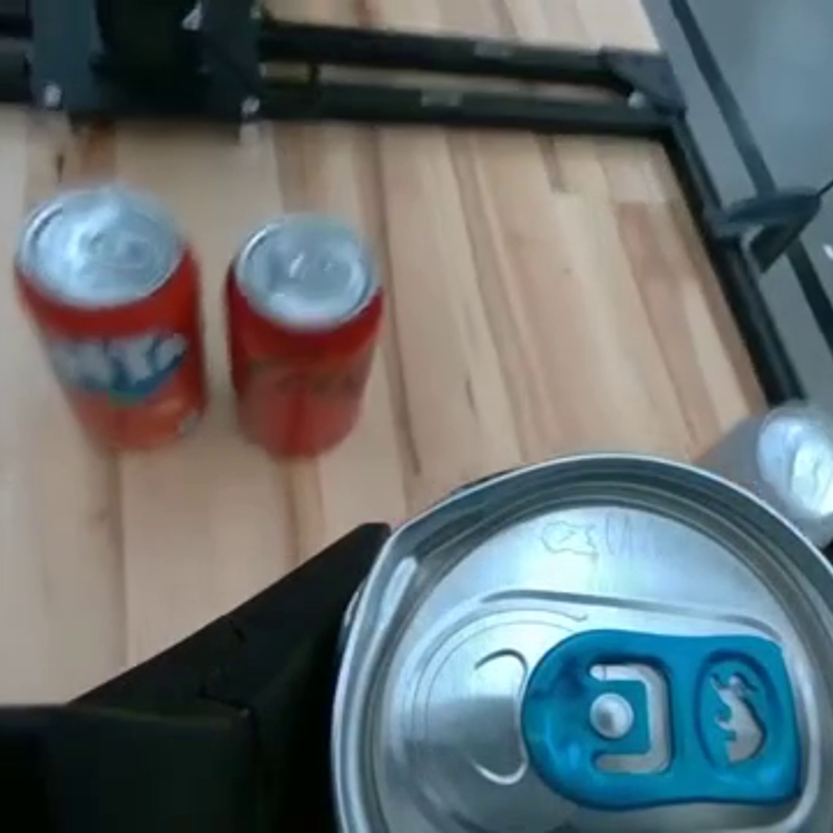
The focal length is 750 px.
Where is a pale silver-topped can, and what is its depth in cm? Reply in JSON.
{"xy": [612, 674], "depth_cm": 6.7}
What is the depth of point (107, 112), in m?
0.431
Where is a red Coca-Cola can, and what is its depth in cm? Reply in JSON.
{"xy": [304, 292], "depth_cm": 29.3}
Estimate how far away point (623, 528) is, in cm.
7.4
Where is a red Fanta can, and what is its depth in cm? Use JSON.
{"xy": [102, 267], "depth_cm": 27.3}
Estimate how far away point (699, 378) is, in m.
0.490
